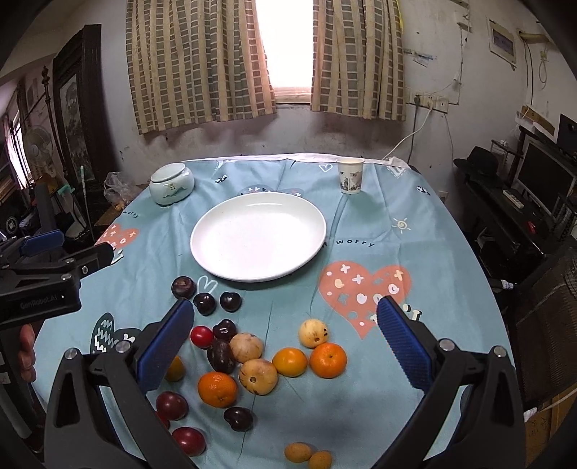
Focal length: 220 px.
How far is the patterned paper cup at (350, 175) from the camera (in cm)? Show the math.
Actual size ≈ 5.9 cm
Opposite edges: (338, 175), (362, 176)
Size in the image = √((362 - 338)² + (176 - 175)²) = 24 px
Distance = focal length × actual size / size in the image = 220 × 5.9 / 24 = 54.1 cm
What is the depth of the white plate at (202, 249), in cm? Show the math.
Actual size ≈ 25.1 cm
Opposite edges: (190, 245), (326, 228)
Size in the image = √((326 - 190)² + (245 - 228)²) = 137 px
Distance = focal length × actual size / size in the image = 220 × 25.1 / 137 = 40.3 cm
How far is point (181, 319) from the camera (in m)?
0.094
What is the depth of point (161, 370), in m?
0.069
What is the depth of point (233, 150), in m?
1.214
